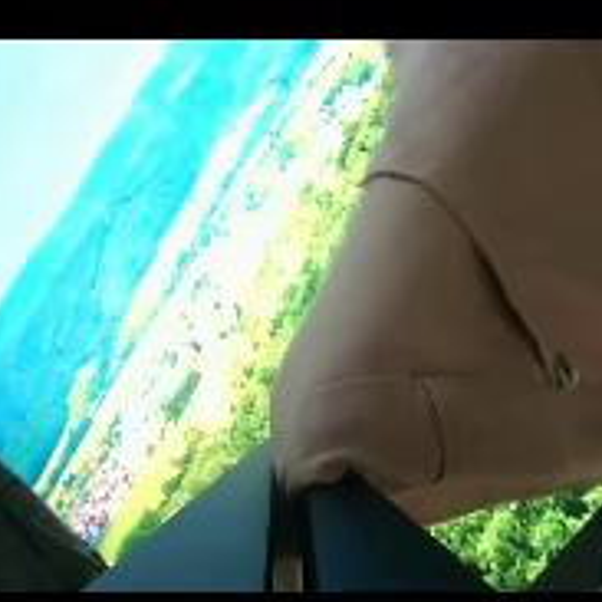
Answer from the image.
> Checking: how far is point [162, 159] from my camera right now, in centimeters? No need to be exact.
64 centimeters from the camera.
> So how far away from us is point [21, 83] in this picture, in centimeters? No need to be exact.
68 centimeters from the camera.
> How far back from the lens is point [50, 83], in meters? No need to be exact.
Estimated at 0.67 meters.
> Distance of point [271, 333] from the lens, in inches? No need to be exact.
Its depth is about 24 inches.
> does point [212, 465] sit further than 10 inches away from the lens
yes
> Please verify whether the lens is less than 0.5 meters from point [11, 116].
no
